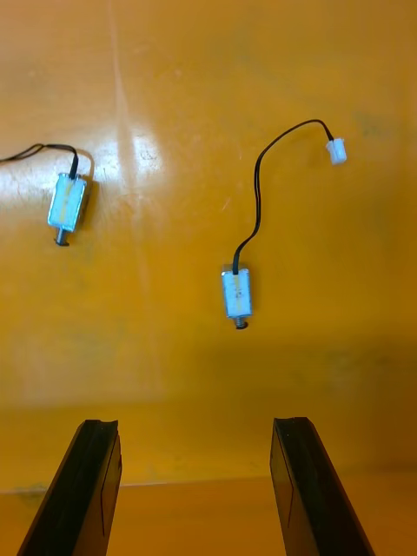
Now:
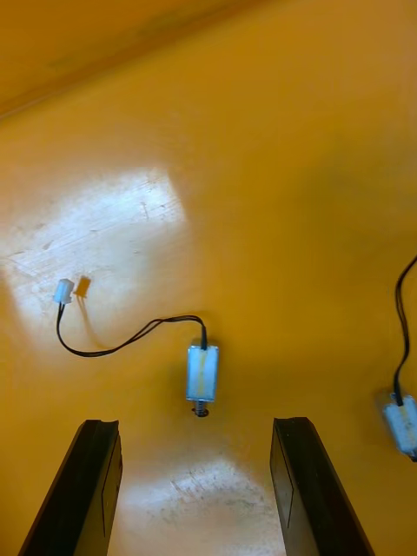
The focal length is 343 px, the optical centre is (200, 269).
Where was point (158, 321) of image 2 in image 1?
[40, 147]
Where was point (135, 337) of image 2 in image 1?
[15, 159]
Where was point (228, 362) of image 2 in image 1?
[100, 206]
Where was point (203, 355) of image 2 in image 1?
[70, 184]
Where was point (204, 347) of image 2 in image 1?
[72, 177]
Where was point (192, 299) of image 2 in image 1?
[77, 134]
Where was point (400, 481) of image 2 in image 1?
[226, 348]
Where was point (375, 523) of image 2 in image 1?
[197, 377]
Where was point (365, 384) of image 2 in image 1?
[217, 257]
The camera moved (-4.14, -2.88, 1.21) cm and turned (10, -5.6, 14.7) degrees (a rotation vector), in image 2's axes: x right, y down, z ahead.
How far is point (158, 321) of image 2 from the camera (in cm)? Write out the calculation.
Same point in image 1: (40, 147)
Lens distortion: small
With the camera's turn undone = (40, 147) rotated by (-10, 5.6, -14.7) degrees = (67, 251)
Shift in x = 67 − 158 = -91 px
Pixels from centre = 67 − 200 = -133 px
Depth = (focal length × move right − pixels from centre × move ahead) ÷ shift = (343 × (-4.14) − (-133) × 1.21) ÷ (-91) = (-1420.02 − (-160.93)) ÷ (-91) = -1259.09 ÷ (-91) = 13.8 cm
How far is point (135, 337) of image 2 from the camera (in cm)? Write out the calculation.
Same point in image 1: (15, 159)
Lens distortion: small
With the camera's turn undone = (15, 159) rotated by (-10, 5.6, -14.7) degrees = (48, 267)
Shift in x = 48 − 135 = -87 px
Pixels from centre = 48 − 200 = -152 px
Depth = (focal length × move right − pixels from centre × move ahead) ÷ shift = (343 × (-4.14) − (-152) × 1.21) ÷ (-87) = (-1420.02 − (-183.92)) ÷ (-87) = -1236.1 ÷ (-87) = 14.2 cm
